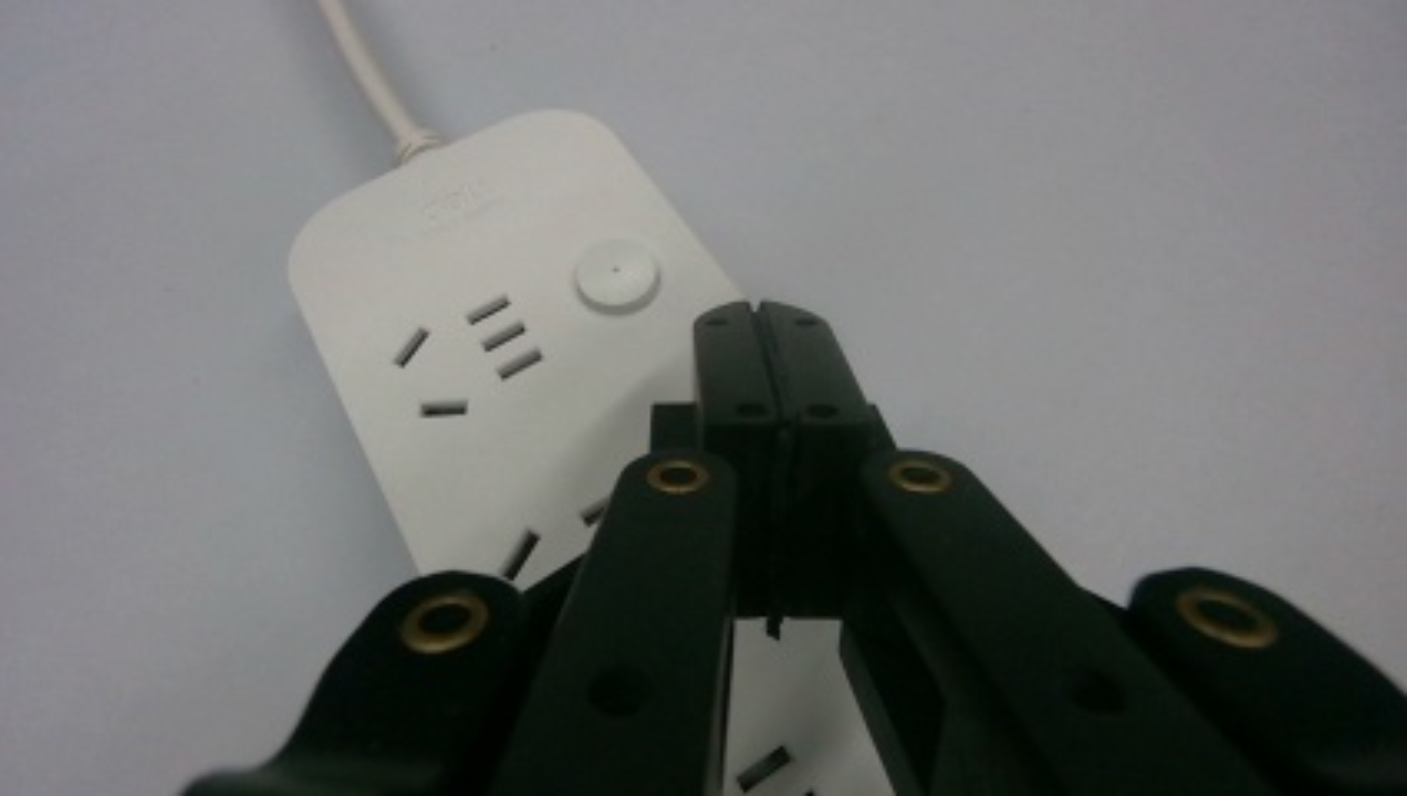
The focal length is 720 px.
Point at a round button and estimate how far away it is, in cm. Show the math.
Pixel: (618, 266)
Edges: (575, 276), (658, 276)
Apparent span = 658 − 575 = 83 px
Physical span ≈ 1.4 cm
Depth = focal length × physical span ÷ apparent span = 720 × 1.4 ÷ 83 = 12.1 cm
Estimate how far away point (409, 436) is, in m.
0.114
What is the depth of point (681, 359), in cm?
12.0
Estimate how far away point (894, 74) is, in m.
0.192
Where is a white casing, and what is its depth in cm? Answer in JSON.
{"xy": [525, 220], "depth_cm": 13.3}
